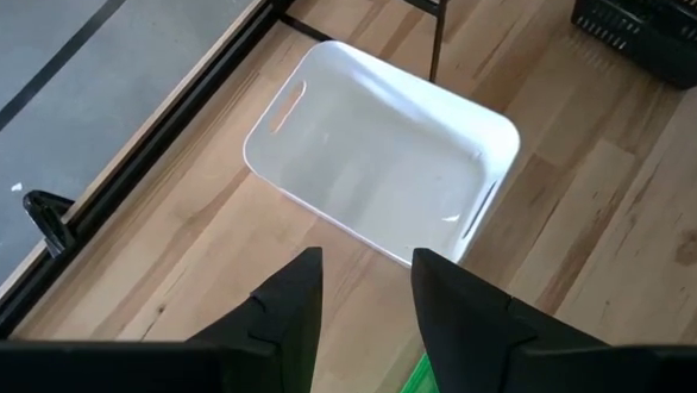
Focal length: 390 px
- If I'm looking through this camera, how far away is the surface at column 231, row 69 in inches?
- 17.1 inches
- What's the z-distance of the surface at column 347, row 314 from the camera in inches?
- 13.9 inches
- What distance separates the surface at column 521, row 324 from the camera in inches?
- 2.6 inches
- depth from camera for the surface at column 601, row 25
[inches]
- 15.4 inches
